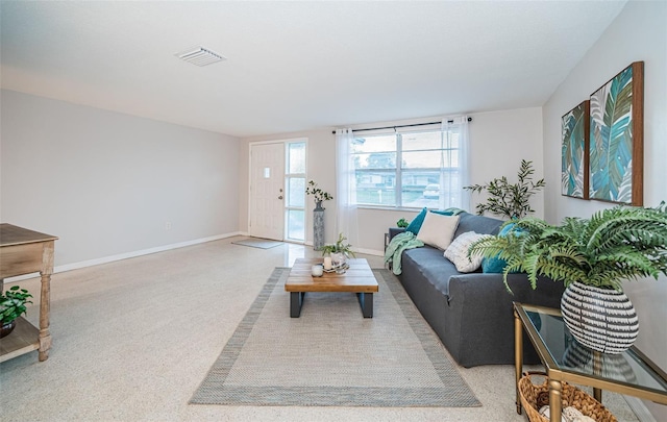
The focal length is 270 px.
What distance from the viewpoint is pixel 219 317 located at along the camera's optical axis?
2.40 m

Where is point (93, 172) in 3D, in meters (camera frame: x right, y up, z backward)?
(-3.44, 0.55, -3.91)

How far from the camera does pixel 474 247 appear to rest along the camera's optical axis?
1.29m

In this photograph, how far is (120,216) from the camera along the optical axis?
13.9ft

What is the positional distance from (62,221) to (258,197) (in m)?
3.21

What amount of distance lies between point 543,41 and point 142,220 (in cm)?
556

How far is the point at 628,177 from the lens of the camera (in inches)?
60.9

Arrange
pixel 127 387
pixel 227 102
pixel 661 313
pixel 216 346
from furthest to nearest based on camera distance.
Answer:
pixel 227 102
pixel 216 346
pixel 127 387
pixel 661 313

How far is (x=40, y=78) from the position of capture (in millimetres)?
2844

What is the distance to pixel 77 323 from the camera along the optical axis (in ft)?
7.41

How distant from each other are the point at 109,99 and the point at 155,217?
197cm

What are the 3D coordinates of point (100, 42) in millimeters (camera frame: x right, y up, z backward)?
(-1809, 1312, -2123)

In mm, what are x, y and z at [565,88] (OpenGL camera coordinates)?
(2345, 1244, -2764)

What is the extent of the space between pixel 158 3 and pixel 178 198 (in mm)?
3995

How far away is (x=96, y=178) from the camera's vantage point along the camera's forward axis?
3947 mm

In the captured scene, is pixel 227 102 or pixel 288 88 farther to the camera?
pixel 227 102

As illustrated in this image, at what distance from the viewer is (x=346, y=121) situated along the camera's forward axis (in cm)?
455

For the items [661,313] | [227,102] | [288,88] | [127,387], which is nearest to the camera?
[661,313]

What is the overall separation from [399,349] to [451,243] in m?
1.33

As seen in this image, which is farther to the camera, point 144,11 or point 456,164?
point 456,164

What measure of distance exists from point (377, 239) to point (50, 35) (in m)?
4.36

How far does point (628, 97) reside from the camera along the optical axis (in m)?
1.55

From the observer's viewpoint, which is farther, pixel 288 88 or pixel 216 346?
pixel 288 88
